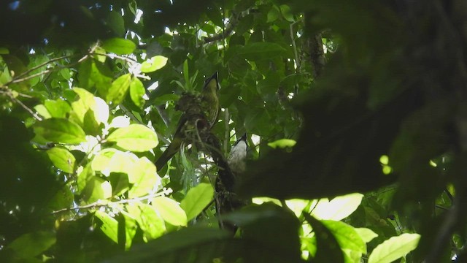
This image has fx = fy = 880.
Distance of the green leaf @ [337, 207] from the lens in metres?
approximately 1.46 m
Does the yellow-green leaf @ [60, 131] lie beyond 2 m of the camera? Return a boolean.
false
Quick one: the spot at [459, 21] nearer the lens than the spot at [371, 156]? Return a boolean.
true
